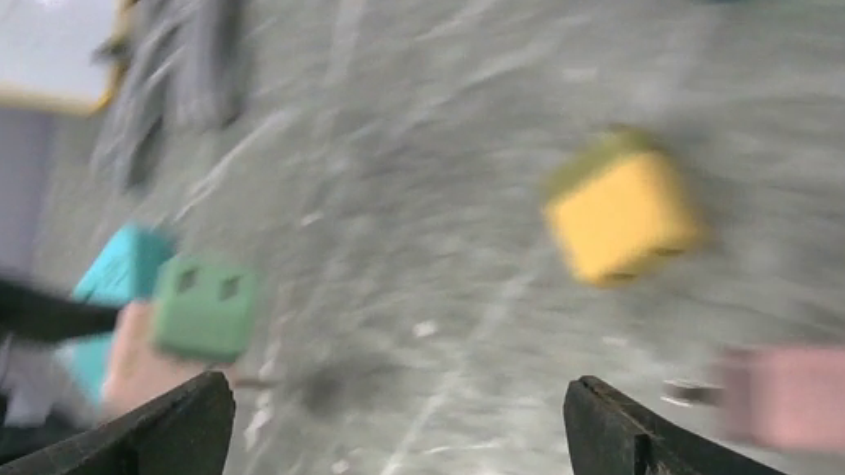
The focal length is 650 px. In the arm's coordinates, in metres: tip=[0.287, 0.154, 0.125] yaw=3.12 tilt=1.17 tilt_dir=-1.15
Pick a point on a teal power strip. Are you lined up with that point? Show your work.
Teal power strip: pixel (123, 273)
Where the gripper would land if lowered straight down: (641, 376)
Gap right in the picture: about -0.387 m
Gap up in the picture: about 0.073 m
Picture right, in the arm's axes = (cos(yaw), sin(yaw)) = (cos(3.12), sin(3.12)) = (-1.000, 0.022)
Picture up, in the arm's axes = (-sin(yaw), cos(yaw)) = (-0.022, -1.000)
Move = gap right * picture right + gap up * picture up = -0.387 * (-1.000, 0.022) + 0.073 * (-0.022, -1.000) = (0.385, -0.082) m
New position = tip + move = (0.287, 0.154) + (0.385, -0.082) = (0.672, 0.072) m
Length of the move = sqrt(0.385^2 + (-0.082)^2) = 0.394 m
Lined up (within 0.02 m)? 0.394 >= 0.02, so no
